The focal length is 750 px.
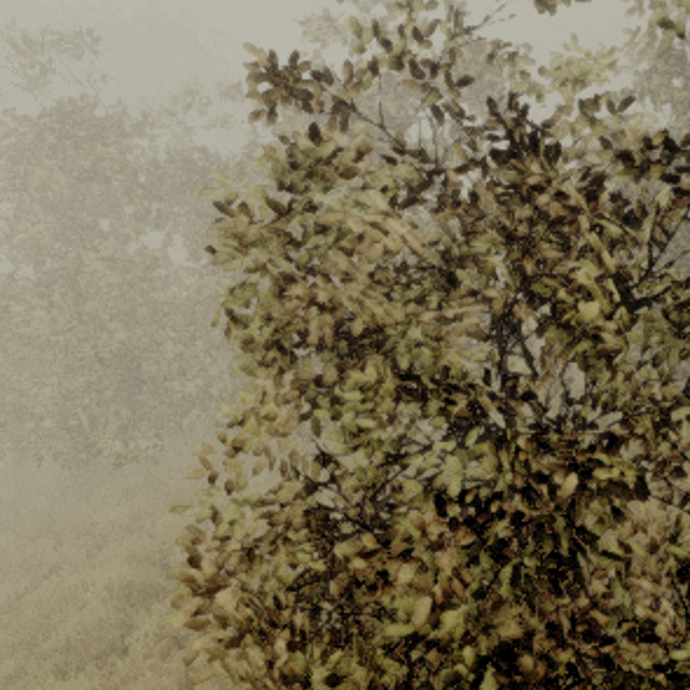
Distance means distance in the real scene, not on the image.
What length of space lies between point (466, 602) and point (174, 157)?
11.8m

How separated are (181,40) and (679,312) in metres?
34.7

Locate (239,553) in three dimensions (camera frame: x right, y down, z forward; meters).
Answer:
(-0.28, 0.59, 2.28)

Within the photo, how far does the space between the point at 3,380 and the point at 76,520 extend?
426 centimetres

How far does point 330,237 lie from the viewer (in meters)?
2.22

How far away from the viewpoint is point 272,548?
7.63 ft

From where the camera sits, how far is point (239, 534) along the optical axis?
7.54 feet

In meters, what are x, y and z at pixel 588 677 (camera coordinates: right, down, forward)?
(0.67, 0.89, 1.98)

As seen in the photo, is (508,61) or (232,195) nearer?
(232,195)

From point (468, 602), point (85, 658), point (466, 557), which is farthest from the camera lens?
point (85, 658)

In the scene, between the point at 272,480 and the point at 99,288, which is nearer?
the point at 272,480

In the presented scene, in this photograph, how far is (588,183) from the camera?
2929 mm

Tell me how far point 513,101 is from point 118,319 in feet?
35.7

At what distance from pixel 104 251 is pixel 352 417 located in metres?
11.2

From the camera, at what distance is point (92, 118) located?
41.8 feet

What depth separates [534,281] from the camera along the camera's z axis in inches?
109

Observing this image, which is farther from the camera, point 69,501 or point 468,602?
point 69,501

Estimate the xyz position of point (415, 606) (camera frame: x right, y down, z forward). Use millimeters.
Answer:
(172, 590, 1728)

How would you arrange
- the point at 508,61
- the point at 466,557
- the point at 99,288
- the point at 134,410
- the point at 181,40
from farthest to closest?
1. the point at 181,40
2. the point at 134,410
3. the point at 99,288
4. the point at 508,61
5. the point at 466,557

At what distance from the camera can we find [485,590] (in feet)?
6.74

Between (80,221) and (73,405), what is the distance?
10.1 ft

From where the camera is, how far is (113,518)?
1182 centimetres
